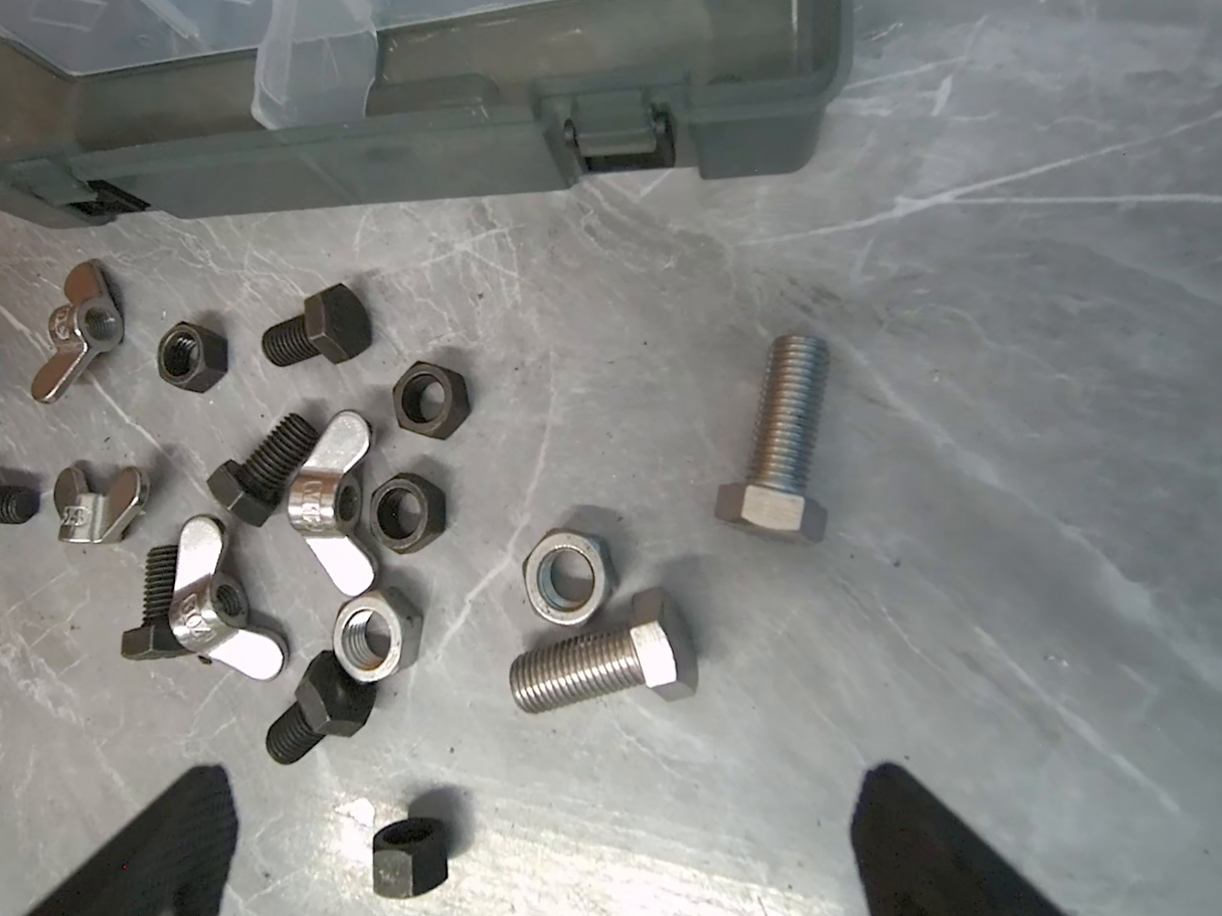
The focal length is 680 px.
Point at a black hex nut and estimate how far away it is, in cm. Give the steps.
Position in the image: (411, 858)
Edge pixels: (372, 858), (448, 856)
Size in the image = sqrt((448 - 372)**2 + (858 - 856)**2) = 76 px
Actual size ~ 2.1 cm
Depth = focal length * actual size / size in the image = 680 * 2.1 / 76 = 18.8 cm
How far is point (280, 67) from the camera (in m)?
0.194
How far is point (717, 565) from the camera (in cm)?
18.9
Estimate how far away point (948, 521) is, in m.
0.174
